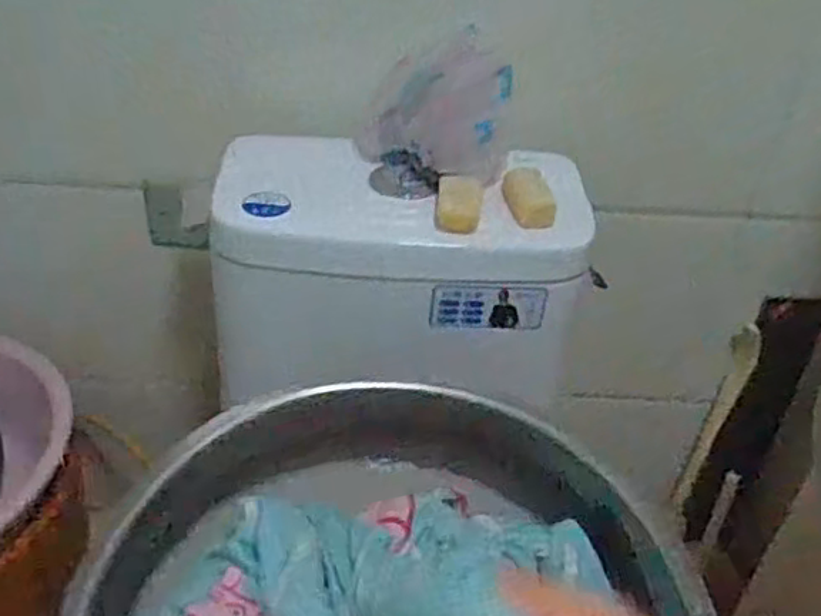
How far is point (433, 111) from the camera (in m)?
0.778
